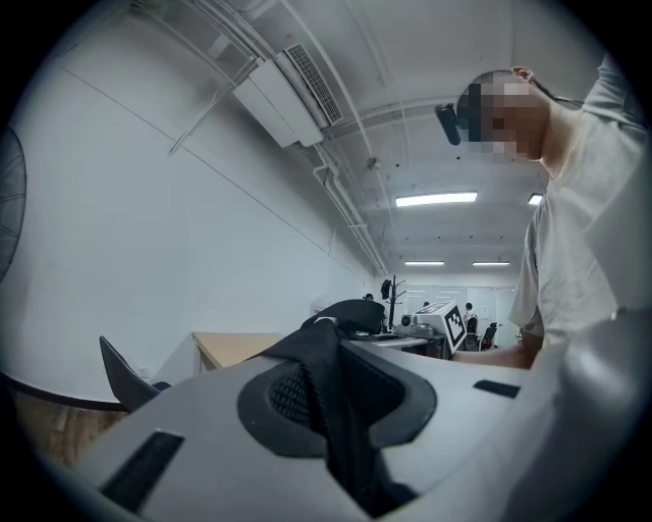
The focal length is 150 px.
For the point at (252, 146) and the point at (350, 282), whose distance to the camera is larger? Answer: The point at (350, 282).
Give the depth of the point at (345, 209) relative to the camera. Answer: Depth: 2.48 metres.
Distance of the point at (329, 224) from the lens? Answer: It's roughly 2.91 metres from the lens.
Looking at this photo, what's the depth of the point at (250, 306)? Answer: About 1.45 metres.
